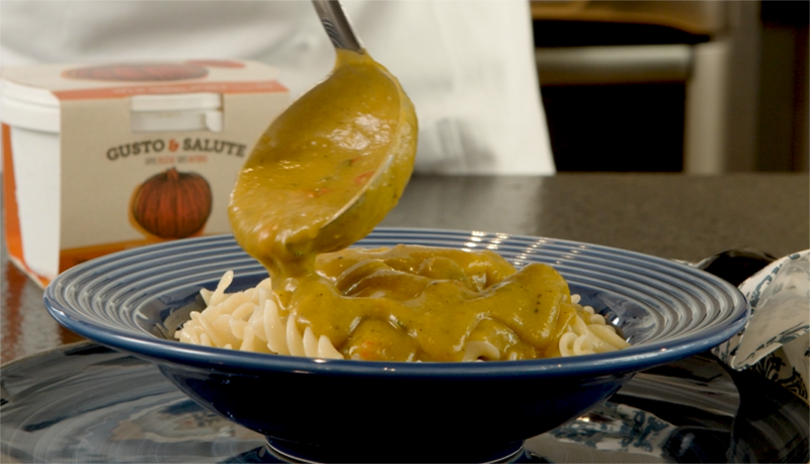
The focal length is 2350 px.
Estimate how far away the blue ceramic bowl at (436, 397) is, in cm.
102.5
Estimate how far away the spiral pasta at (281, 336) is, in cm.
111.4
